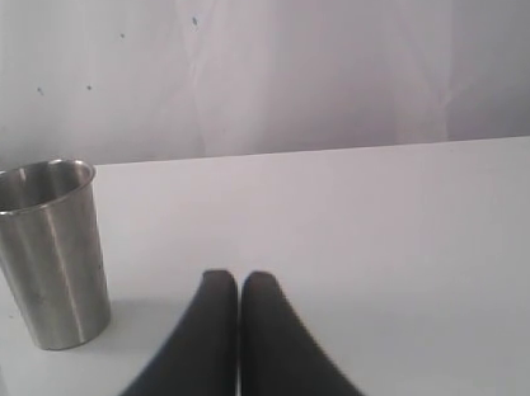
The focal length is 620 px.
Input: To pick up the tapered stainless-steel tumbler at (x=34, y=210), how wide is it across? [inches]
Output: 2.5 inches
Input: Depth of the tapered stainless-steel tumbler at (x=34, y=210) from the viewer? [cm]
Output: 36.4 centimeters
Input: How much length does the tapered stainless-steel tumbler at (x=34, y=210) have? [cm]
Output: 12.8 centimeters
